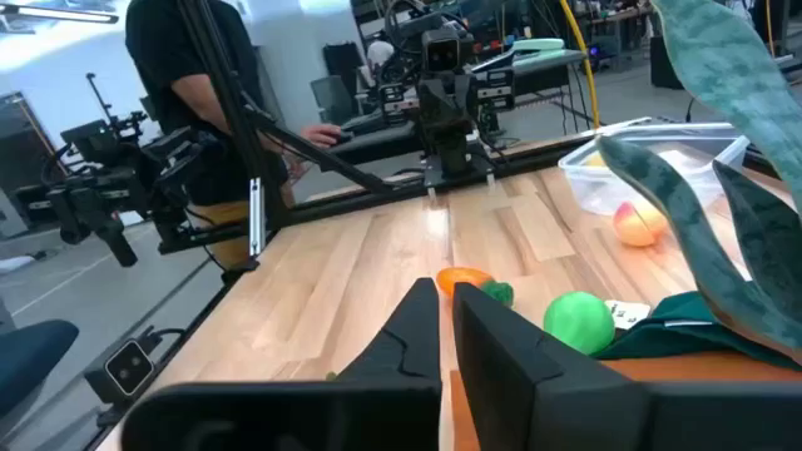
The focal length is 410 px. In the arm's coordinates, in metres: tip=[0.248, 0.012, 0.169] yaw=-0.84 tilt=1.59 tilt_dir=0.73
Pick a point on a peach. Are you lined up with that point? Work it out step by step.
Peach: at (639, 219)
Going straight down, the gripper lands: below the image
Error right in the image ≈ 0.207 m
Error up in the image ≈ 0.287 m
Image right, in the arm's axes = (cos(yaw), sin(yaw)) = (cos(-0.84), sin(-0.84)) = (0.667, -0.745)
Image up, in the arm's axes = (-sin(yaw), cos(yaw)) = (0.745, 0.667)
Move = error right × image right + error up × image up = 0.207 × (0.667, -0.745) + 0.287 × (0.745, 0.667) = (0.352, 0.037) m
Goal = tip + move = (0.248, 0.012) + (0.352, 0.037) = (0.600, 0.049) m
Distance to move = √(0.352² + 0.037²) = 0.354 m
Lined up (within 0.02 m)? 0.354 ≥ 0.02, so no
